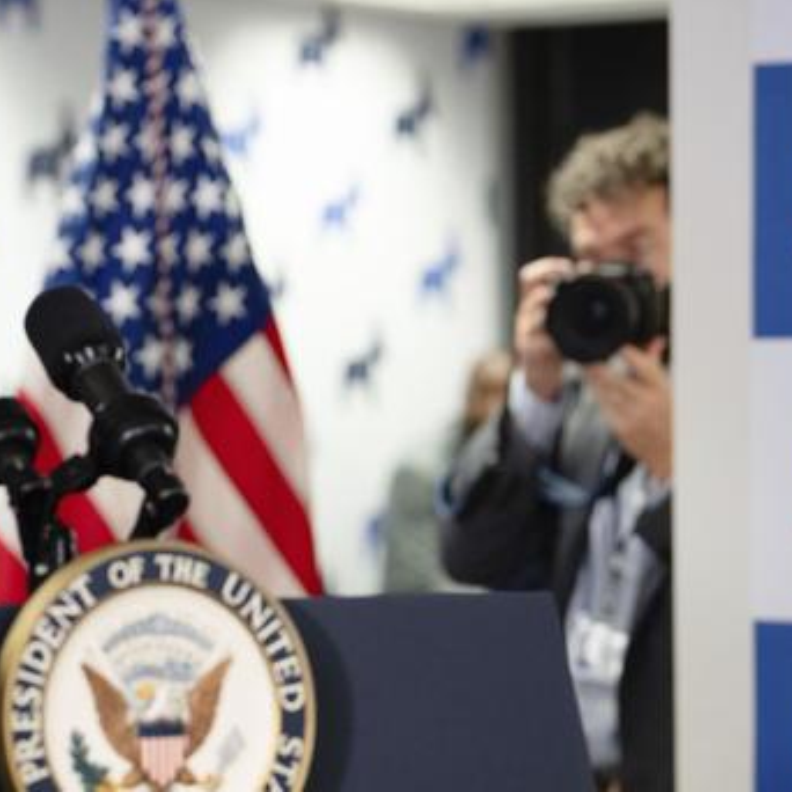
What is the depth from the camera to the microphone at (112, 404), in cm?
146.0
